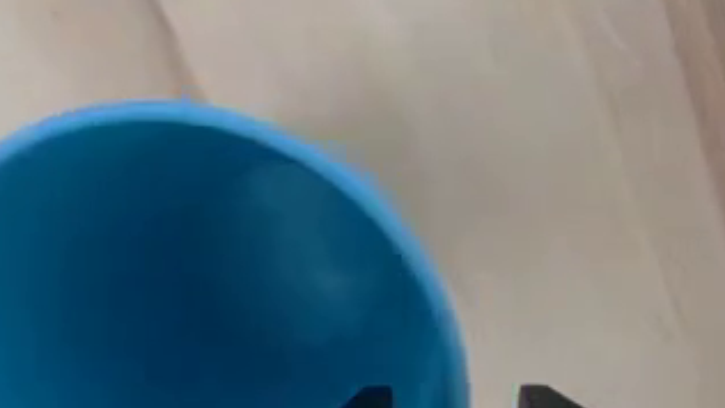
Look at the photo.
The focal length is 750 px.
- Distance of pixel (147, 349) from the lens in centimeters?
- approx. 15.7 cm
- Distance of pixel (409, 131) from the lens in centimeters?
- approx. 19.6 cm
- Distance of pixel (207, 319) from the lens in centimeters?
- approx. 17.9 cm
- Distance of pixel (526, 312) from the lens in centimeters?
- approx. 20.1 cm
